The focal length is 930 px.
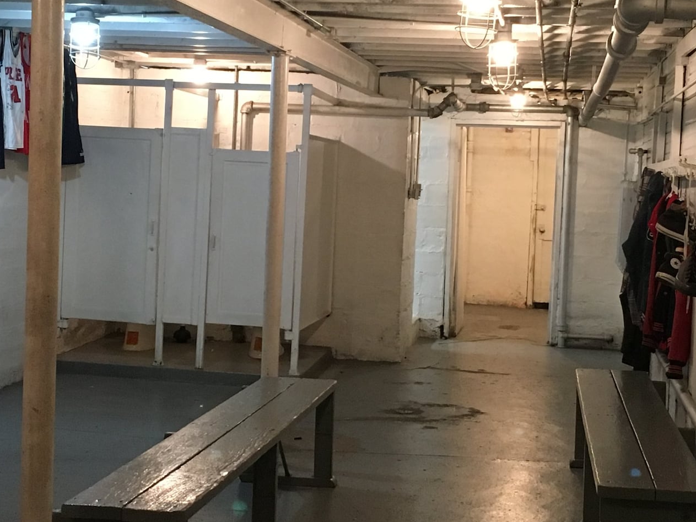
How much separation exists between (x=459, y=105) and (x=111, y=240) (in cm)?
337

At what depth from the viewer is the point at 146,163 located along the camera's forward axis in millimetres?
6904

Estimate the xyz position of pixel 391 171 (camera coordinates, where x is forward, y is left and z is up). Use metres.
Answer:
(8.07, -0.38, 0.78)

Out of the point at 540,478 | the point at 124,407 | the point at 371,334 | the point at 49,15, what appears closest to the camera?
the point at 49,15

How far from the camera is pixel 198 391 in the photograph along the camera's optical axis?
6619 mm

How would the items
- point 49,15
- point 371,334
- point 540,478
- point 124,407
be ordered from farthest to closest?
point 371,334, point 124,407, point 540,478, point 49,15

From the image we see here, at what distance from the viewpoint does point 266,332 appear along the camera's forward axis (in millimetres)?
5325

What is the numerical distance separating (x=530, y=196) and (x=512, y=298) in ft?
4.37

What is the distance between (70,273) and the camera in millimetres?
6994

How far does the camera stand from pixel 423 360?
8.17 metres

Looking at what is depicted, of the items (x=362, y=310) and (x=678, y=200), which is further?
(x=362, y=310)

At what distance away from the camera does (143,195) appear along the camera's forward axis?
22.7ft

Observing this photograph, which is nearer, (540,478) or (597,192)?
(540,478)

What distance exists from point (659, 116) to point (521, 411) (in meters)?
2.37

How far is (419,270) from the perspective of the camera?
31.0 ft

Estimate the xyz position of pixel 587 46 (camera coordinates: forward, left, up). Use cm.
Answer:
(628, -162, 145)

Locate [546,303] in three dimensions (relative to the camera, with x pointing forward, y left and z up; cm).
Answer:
(1194, -255, -54)

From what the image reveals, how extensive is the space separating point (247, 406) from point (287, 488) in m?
0.68

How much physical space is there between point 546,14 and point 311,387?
2.38 meters

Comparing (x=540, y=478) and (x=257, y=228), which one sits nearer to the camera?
(x=540, y=478)

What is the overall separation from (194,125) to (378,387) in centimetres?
296

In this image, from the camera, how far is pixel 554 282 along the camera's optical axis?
360 inches

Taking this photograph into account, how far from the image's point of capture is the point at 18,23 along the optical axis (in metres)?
6.10
